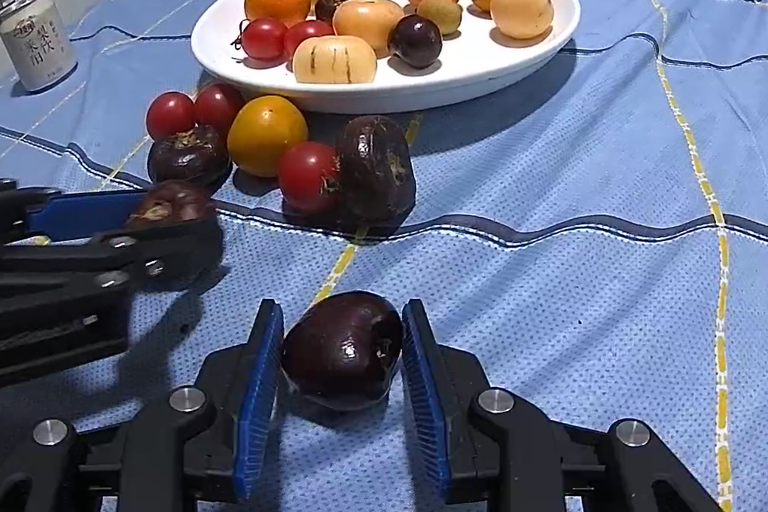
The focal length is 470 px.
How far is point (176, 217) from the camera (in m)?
0.170
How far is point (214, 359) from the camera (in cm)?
9.2
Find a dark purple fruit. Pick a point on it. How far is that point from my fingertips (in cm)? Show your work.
Where the fingertips would meet: pixel (347, 324), depth ≈ 12.9 cm
Dark purple fruit: pixel (342, 350), depth ≈ 10.9 cm
Ahead = object depth - fingertip depth = 10.9 - 12.9 = -2.0 cm
Right of the fingertips ≈ -0.1 cm
Down from the fingertips ≈ 0.1 cm
Distance = √(ahead² + right² + down²) = √((-2.0)² + (-0.1)² + 0.1²) = 2.0 cm
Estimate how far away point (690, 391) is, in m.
0.106
